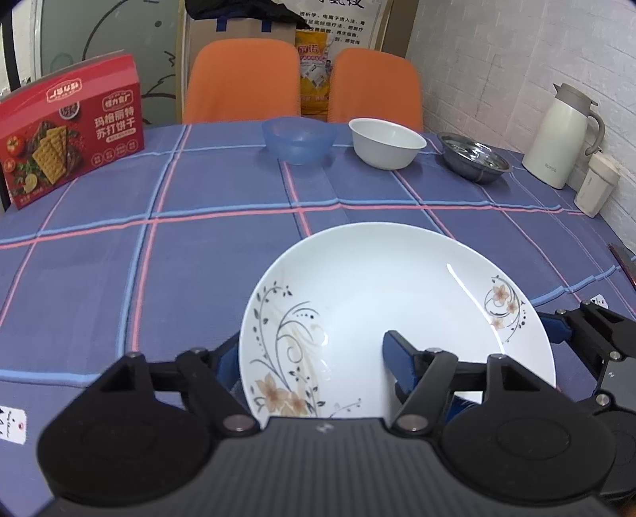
- Does the gap between the lens and pixel (78, 204) exceed 0.6 metres?
- no
- Camera distance of pixel (107, 124) in m?
- 0.291 metres
- Distance of pixel (146, 65) from the lens in m?
- 0.960 metres
- Estimate how far from the lens pixel (248, 171) is. I need it in m.
- 0.344 metres
